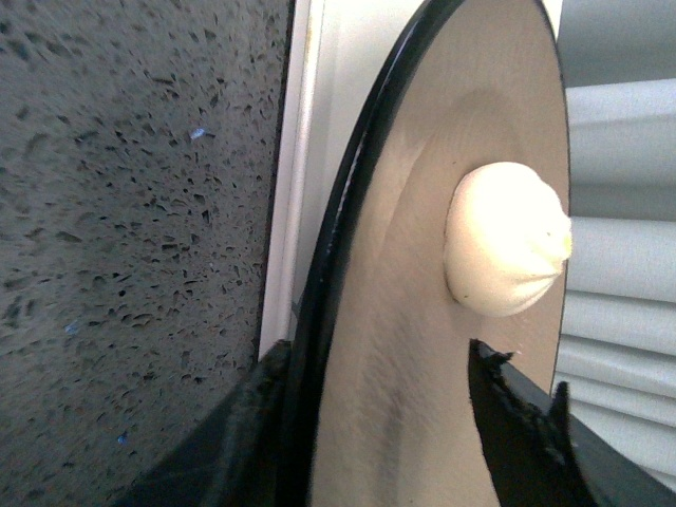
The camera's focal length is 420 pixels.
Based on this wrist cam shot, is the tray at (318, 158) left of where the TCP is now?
yes

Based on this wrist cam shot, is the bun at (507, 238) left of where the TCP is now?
no

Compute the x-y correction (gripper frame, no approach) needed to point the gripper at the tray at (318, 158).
left: 0.5 in, then up: 1.3 in

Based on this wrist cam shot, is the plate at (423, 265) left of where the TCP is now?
no

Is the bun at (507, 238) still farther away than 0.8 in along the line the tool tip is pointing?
yes

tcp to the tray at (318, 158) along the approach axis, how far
1.7 in

